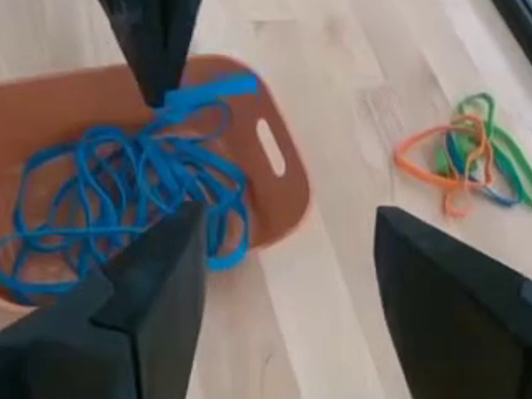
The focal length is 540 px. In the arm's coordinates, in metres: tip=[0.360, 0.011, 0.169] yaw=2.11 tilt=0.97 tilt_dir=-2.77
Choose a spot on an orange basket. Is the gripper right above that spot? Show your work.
Orange basket: at (22, 117)
Spot straight below the gripper: (177, 376)
Offset right in the image ~ -0.088 m
Offset up in the image ~ 0.102 m
Image right, in the arm's axes = (cos(yaw), sin(yaw)) = (cos(2.11), sin(2.11)) = (-0.513, 0.858)
Image up, in the arm's axes = (-sin(yaw), cos(yaw)) = (-0.858, -0.513)
Move = offset right * image right + offset up * image up = -0.088 * (-0.513, 0.858) + 0.102 * (-0.858, -0.513) = (-0.042, -0.128) m
Goal = tip + move = (0.360, 0.011) + (-0.042, -0.128) = (0.318, -0.117) m
Length of the move = sqrt((-0.042)**2 + (-0.128)**2) = 0.135 m
Lined up (within 0.02 m)? 0.135 >= 0.02, so no
